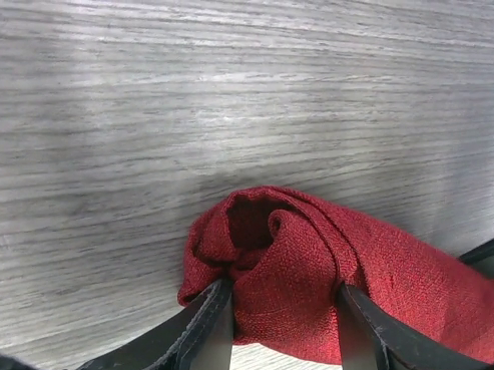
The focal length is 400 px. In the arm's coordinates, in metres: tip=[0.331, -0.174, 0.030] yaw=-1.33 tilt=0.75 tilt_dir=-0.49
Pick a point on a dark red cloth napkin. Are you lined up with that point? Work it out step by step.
Dark red cloth napkin: pixel (287, 245)
Spot straight below the gripper: (284, 291)
Error right in the picture ≈ -0.005 m
Error up in the picture ≈ 0.022 m
Picture right, in the arm's axes = (cos(yaw), sin(yaw)) = (cos(-1.33), sin(-1.33)) = (0.238, -0.971)
Picture up, in the arm's axes = (-sin(yaw), cos(yaw)) = (0.971, 0.238)
Move = error right · picture right + error up · picture up = -0.005 · (0.238, -0.971) + 0.022 · (0.971, 0.238) = (0.020, 0.010) m
Target = tip + move = (0.331, -0.174) + (0.020, 0.010) = (0.351, -0.164) m
Distance to move = √(0.020² + 0.010²) = 0.022 m
Lined up (within 0.02 m)? 0.022 ≥ 0.02, so no
